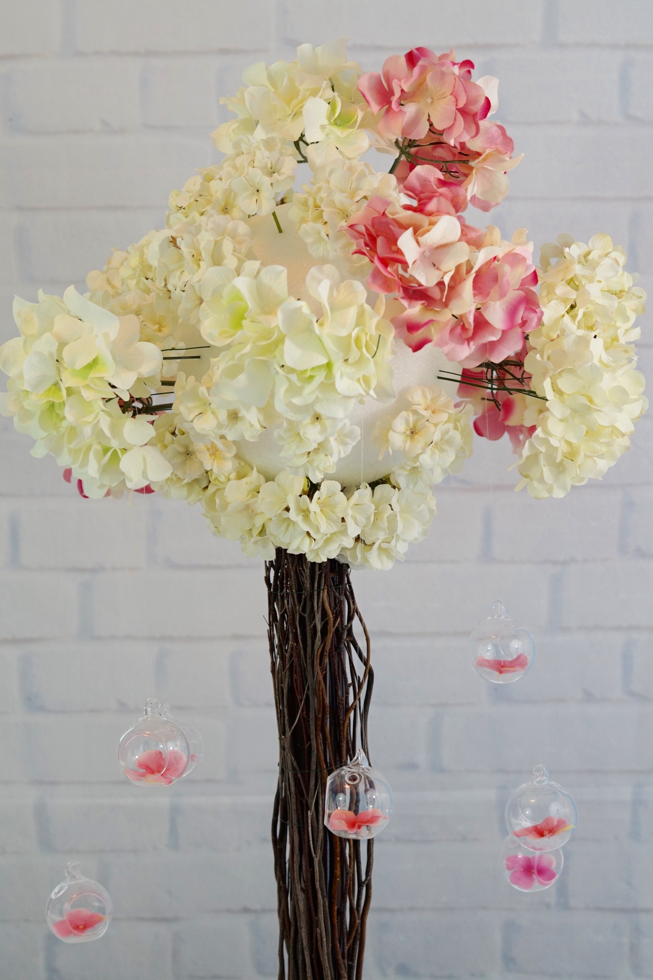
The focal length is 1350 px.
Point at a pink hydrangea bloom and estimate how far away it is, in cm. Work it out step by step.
Location: (449, 273)
Edges: (371, 201), (522, 344)
Apparent span = √((522 − 371)² + (344 − 201)²) = 208 px
Real span ≈ 18.9 cm
Depth = focal length × real span ÷ apparent span = 1350 × 18.9 ÷ 208 = 122.7 cm
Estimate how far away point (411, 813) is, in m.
1.98
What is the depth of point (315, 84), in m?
1.30
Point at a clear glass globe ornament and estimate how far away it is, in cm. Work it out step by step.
Location: (357, 801)
Edges: (355, 839), (359, 749)
Apparent span = √((359 − 355)² + (839 − 749)²) = 90 px
Real span ≈ 9.1 cm
Depth = focal length × real span ÷ apparent span = 1350 × 9.1 ÷ 90 = 136.5 cm
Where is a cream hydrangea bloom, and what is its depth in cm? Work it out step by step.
Location: (582, 368)
Edges: (563, 495), (598, 234)
Apparent span = √((598 − 563)² + (495 − 234)²) = 263 px
Real span ≈ 26.1 cm
Depth = focal length × real span ÷ apparent span = 1350 × 26.1 ÷ 263 = 134.0 cm
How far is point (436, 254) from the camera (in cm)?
121.0
